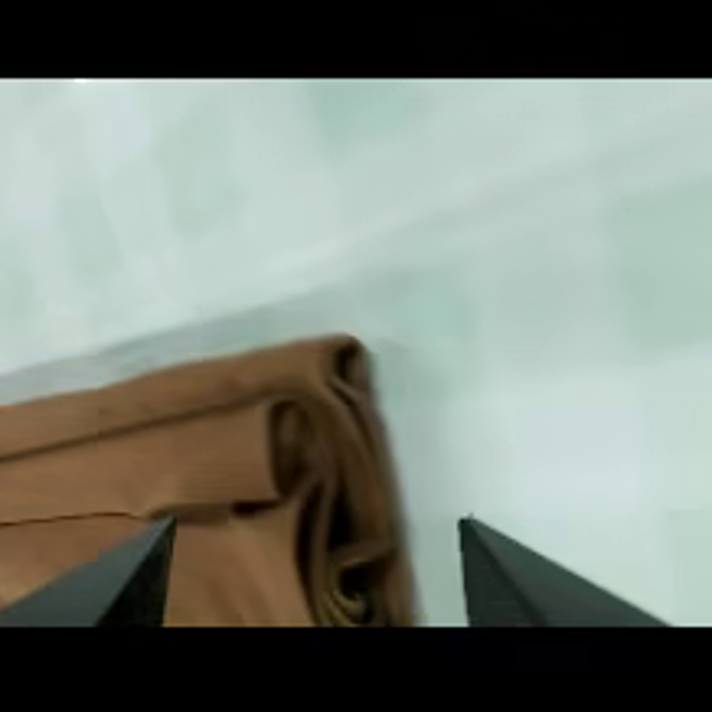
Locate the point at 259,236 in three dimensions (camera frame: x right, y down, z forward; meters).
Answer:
(-0.035, -0.044, 0.275)

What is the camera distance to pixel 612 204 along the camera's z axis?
0.194m

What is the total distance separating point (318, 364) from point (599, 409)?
92 millimetres

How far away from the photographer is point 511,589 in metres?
0.160

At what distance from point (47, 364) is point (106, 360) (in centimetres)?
5.7

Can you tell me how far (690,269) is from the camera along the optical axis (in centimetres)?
18.6

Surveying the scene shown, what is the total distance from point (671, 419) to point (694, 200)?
54 millimetres

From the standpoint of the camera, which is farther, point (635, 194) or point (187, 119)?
point (187, 119)

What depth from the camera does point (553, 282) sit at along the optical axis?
8.20 inches

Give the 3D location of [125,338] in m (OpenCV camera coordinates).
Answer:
(-0.106, -0.008, 0.339)

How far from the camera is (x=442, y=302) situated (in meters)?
0.230

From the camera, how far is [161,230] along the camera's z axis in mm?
304

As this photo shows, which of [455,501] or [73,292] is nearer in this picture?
[455,501]

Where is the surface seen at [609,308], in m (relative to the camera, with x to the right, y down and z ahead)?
(0.066, -0.012, 0.201)

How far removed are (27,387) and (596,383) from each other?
1.051 ft

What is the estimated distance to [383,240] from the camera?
24.0cm

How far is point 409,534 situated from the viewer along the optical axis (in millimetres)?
261

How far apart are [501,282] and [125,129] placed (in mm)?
175

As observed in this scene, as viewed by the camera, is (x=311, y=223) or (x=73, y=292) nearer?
(x=311, y=223)

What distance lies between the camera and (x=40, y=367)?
1.296 feet

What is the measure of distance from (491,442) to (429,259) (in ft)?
0.194
